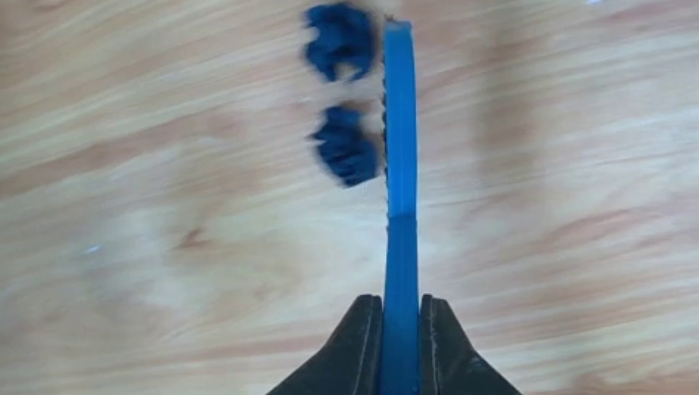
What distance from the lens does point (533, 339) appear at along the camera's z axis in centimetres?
33.5

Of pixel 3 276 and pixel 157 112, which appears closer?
pixel 157 112

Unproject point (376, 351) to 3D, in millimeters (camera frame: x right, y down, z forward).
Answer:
(5, 27, 107)

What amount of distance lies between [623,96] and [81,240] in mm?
335

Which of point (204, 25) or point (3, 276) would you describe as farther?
point (3, 276)

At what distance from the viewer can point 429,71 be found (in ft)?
1.045

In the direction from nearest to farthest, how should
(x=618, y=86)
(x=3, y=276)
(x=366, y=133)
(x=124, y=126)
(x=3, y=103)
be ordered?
(x=618, y=86)
(x=366, y=133)
(x=124, y=126)
(x=3, y=103)
(x=3, y=276)

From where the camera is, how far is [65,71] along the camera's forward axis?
15.34 inches

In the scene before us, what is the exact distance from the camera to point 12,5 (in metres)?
0.390

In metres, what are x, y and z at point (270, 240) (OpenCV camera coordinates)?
(-0.045, 0.026, 0.373)

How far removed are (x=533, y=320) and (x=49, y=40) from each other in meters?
0.320

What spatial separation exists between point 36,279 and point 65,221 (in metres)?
0.055

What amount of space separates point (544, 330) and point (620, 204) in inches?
3.14

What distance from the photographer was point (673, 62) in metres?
0.281

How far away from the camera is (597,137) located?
0.982ft

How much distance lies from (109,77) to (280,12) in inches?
4.51

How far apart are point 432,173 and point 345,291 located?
8.8 centimetres

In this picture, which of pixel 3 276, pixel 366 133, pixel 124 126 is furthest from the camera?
pixel 3 276

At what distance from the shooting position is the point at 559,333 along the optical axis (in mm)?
330

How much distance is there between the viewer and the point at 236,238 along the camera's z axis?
381 mm

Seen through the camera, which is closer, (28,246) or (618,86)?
(618,86)

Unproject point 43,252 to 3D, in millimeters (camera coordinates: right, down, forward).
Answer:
(-201, 37, 432)

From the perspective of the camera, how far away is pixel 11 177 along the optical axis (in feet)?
1.392
